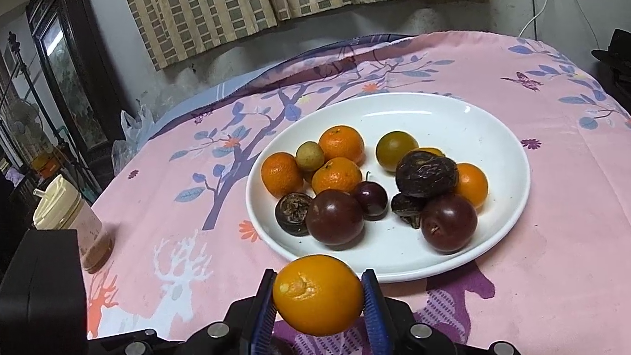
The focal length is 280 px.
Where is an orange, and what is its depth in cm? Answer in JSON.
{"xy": [318, 294], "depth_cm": 9.7}
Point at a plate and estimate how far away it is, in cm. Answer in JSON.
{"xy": [493, 123], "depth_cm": 23.9}
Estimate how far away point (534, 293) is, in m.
0.143
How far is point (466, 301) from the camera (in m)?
0.160
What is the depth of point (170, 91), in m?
1.137
